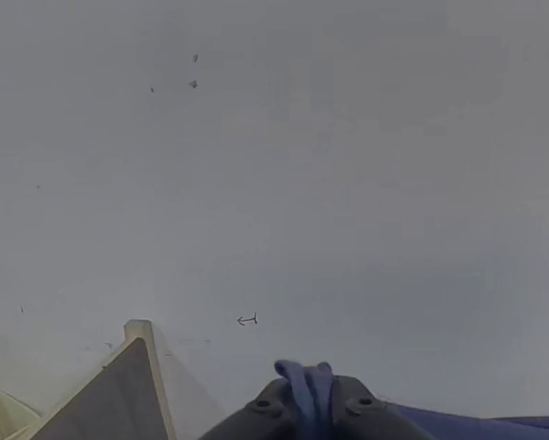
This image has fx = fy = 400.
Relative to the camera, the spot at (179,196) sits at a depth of 89.0 cm.
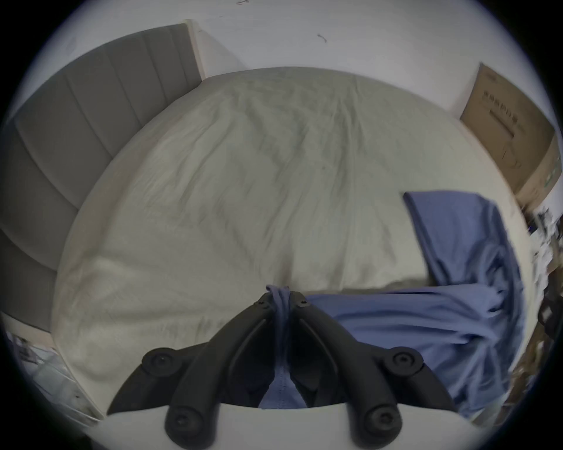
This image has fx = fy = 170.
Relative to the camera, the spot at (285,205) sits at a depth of 15.8 cm.
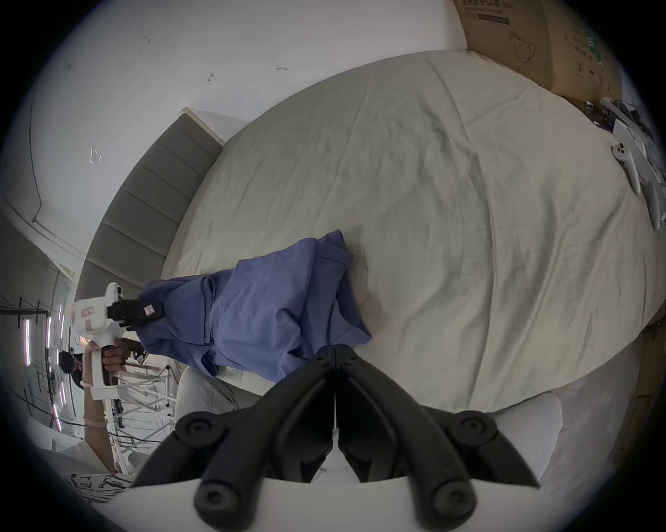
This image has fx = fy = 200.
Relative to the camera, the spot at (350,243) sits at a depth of 23.9 cm.
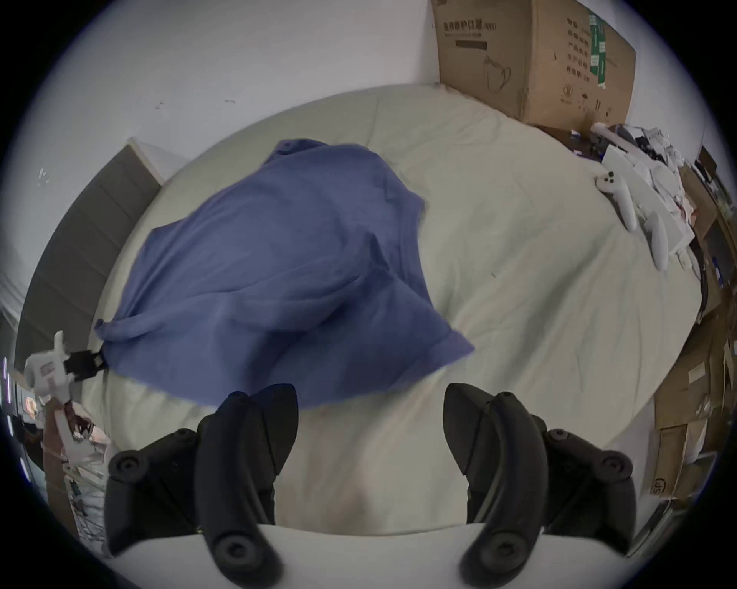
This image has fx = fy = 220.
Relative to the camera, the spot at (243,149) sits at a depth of 47.4 cm.
